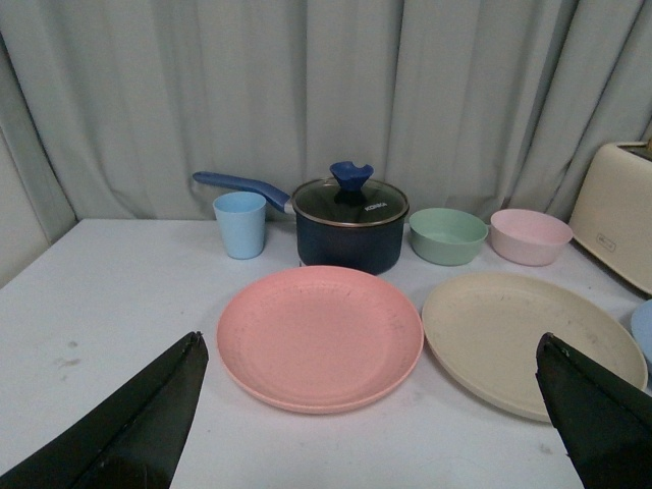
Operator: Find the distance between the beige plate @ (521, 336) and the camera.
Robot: 47.0 centimeters from the camera.
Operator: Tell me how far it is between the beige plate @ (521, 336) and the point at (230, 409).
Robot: About 33.3 centimeters apart.
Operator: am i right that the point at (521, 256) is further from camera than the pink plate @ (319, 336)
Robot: yes
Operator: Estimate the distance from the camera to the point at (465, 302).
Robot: About 51.9 centimeters from the camera.
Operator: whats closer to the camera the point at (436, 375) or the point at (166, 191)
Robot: The point at (436, 375) is closest.
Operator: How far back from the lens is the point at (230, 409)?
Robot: 39.0 centimeters, roughly.
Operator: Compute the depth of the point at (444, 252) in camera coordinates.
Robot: Roughly 58.9 centimeters.
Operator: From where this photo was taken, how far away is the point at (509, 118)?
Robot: Depth: 60.9 centimeters.
